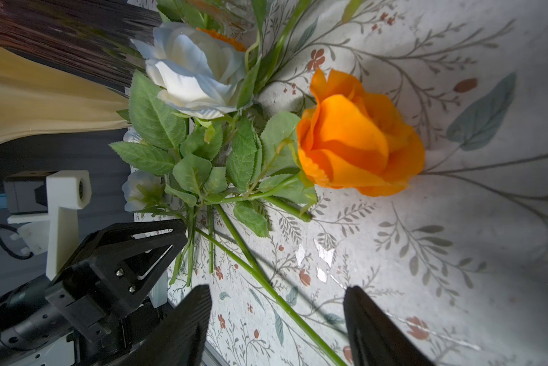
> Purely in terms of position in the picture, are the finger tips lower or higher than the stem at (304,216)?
In the picture, the finger tips appear lower than the stem at (304,216).
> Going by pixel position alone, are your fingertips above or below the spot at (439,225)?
In the camera image, the fingertips are below the spot at (439,225).
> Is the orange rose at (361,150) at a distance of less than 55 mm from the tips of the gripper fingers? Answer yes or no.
no
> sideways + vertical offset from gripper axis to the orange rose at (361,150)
Shift 3.6 cm to the right and 5.8 cm up.
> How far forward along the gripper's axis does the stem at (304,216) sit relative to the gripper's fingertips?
Approximately 7.6 cm.
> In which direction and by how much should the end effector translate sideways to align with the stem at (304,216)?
Approximately 2.0 cm to the right.
